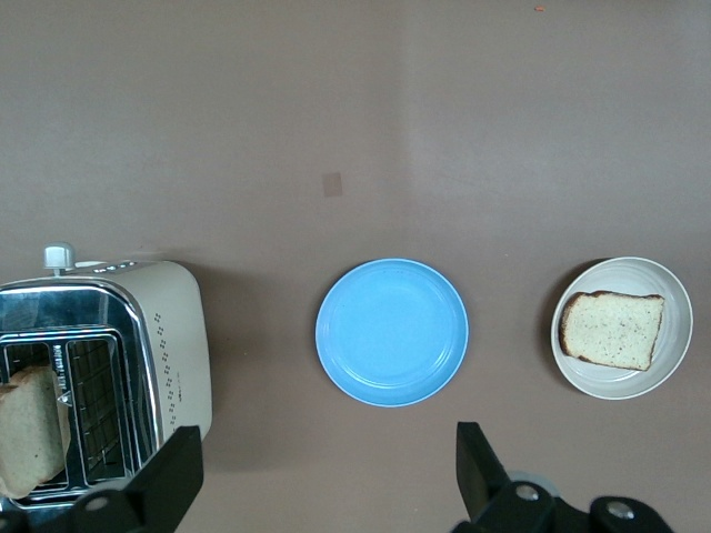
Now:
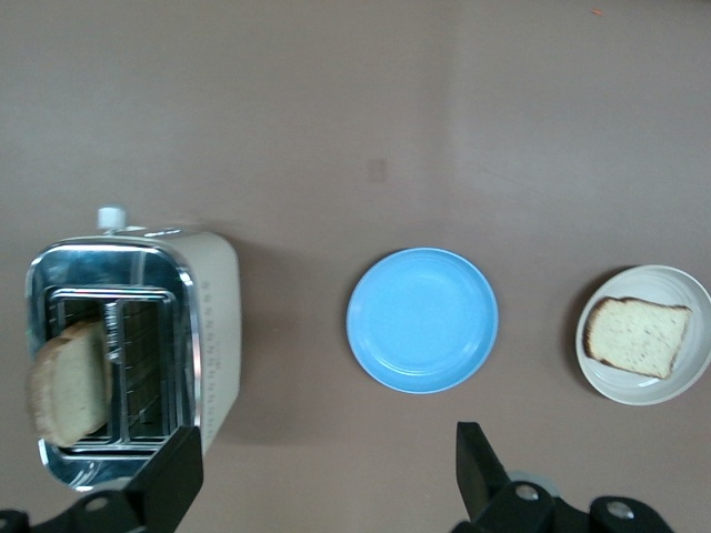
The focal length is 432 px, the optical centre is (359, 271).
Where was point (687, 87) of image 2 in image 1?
[636, 76]
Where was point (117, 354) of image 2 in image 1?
[67, 397]
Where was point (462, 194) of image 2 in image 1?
[422, 202]
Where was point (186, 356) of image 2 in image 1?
[140, 393]
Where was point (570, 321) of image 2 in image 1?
[543, 320]
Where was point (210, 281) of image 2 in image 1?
[162, 313]
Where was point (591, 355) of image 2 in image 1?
[568, 353]
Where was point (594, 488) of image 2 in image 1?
[585, 487]
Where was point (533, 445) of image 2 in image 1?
[519, 449]
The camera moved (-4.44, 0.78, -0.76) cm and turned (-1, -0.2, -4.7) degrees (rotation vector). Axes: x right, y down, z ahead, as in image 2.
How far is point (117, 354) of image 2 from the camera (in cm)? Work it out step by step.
Same point in image 1: (67, 397)
Lens distortion: small
Without the rotation = (67, 397) rotated by (1, 0.2, 4.7) degrees = (62, 365)
Shift in x = 62 − 117 = -55 px
Pixels from centre = 62 − 359 = -297 px
Depth = (focal length × move right − pixels from centre × move ahead) / shift = (432 × (-4.44) − (-297) × (-0.76)) / (-55) = (-1918.08 − 225.72) / (-55) = -2143.8 / (-55) = 39.0 cm
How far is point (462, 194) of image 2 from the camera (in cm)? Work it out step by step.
Same point in image 1: (422, 202)
Lens distortion: small
Without the rotation = (422, 202) rotated by (1, 0.2, 4.7) degrees = (429, 200)
Shift in x = 429 − 462 = -33 px
Pixels from centre = 429 − 359 = 70 px
Depth = (focal length × move right − pixels from centre × move ahead) / shift = (432 × (-4.44) − 70 × (-0.76)) / (-33) = (-1918.08 − (-53.2)) / (-33) = -1864.88 / (-33) = 56.5 cm
